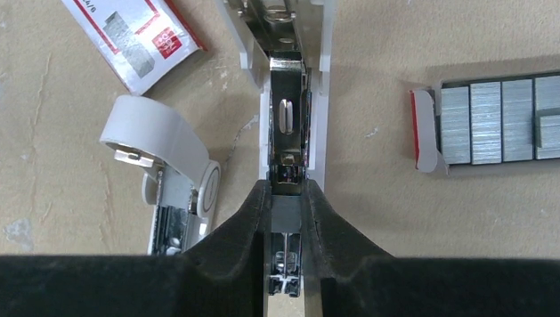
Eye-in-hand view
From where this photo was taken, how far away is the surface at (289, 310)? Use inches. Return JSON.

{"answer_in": 7.7}

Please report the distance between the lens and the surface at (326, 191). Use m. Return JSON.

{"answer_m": 0.182}

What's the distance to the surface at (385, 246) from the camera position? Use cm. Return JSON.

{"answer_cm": 18.4}

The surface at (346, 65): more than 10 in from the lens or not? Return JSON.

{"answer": false}

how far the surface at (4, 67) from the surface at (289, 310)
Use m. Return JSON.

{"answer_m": 0.185}

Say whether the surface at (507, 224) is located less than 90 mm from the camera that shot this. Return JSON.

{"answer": false}

